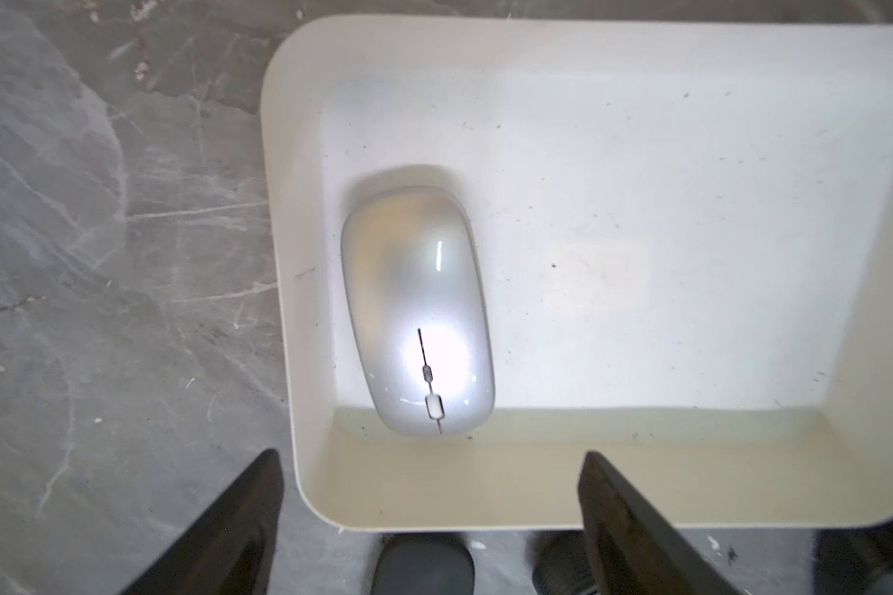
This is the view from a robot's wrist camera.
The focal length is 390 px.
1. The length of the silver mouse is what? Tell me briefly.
around 10.5 cm
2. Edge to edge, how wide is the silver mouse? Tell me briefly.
roughly 5.5 cm
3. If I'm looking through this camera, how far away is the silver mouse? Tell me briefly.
It's roughly 15.6 cm from the lens.
